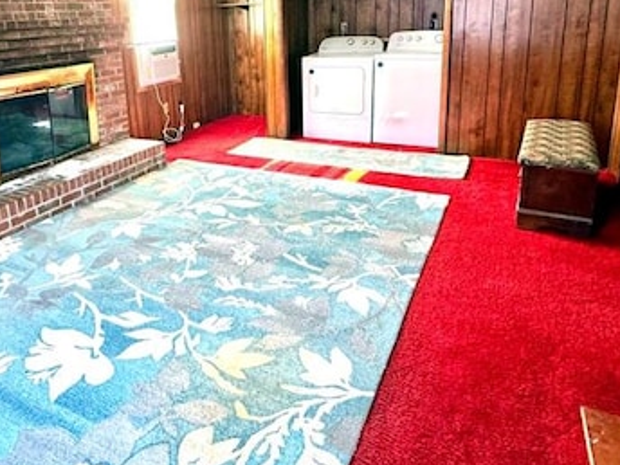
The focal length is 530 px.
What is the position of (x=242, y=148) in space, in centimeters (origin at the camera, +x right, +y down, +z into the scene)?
(-69, -84, 523)

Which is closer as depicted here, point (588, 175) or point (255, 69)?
point (588, 175)

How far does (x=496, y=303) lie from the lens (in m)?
2.57

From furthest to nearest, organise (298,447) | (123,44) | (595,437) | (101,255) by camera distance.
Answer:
(123,44) → (101,255) → (298,447) → (595,437)

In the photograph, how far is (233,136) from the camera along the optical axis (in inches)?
227

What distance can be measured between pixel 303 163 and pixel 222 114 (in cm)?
239

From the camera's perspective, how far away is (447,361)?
84.9 inches

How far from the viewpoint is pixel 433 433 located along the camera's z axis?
1807 millimetres

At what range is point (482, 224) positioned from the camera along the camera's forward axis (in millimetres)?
3443

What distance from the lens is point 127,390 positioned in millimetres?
1898

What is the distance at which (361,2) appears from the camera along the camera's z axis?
5828 millimetres

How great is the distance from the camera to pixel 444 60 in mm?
4766

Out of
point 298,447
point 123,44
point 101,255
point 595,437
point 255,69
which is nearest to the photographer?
point 595,437

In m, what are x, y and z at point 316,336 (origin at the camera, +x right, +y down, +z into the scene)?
(0.01, 0.42, 2.26)

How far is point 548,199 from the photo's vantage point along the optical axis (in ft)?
10.7

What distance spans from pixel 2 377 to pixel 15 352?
6.3 inches

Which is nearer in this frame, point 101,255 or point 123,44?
point 101,255

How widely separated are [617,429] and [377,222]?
227 cm

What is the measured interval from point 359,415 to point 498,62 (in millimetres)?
3717

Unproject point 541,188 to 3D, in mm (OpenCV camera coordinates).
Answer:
(1287, -263, 3267)

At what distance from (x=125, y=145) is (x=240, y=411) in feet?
10.8

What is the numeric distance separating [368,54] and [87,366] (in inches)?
178
